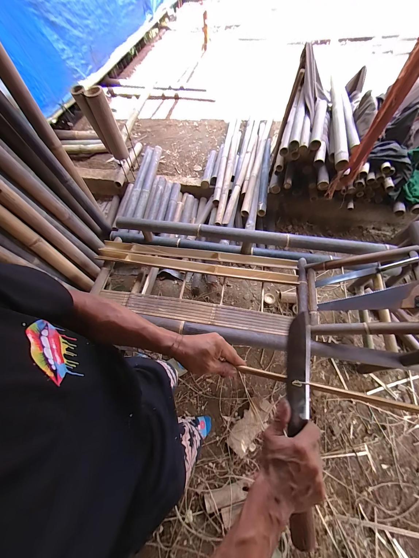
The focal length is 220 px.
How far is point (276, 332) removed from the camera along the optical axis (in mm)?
1041

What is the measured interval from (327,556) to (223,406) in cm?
67.4

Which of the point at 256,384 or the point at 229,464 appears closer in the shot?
the point at 229,464

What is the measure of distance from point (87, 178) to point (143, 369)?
1756 millimetres

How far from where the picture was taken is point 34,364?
0.784 ft

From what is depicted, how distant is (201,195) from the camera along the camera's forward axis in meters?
1.70

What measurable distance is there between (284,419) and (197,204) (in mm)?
1616

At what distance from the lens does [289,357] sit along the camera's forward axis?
14.72 inches

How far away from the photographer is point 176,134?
2017 millimetres

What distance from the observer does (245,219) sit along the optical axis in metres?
1.49

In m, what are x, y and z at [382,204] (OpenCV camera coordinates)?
(1.203, -0.517, 1.513)

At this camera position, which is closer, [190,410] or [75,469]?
[75,469]

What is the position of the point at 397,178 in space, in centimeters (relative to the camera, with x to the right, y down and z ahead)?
(120.3, -64.6, 139.2)

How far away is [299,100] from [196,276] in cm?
140.0

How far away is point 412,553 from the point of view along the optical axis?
909mm

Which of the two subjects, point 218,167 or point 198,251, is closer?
point 198,251

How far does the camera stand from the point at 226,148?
183.1cm

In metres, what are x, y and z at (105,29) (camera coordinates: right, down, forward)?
(-0.803, -1.922, 1.674)

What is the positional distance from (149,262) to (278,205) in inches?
45.32

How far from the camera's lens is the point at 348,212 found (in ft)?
5.56

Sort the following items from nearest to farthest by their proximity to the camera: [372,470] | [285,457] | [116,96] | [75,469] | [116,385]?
[75,469] < [285,457] < [116,385] < [372,470] < [116,96]

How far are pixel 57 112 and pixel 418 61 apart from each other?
2130mm

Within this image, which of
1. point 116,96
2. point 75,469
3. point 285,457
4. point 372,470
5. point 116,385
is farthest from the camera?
point 116,96
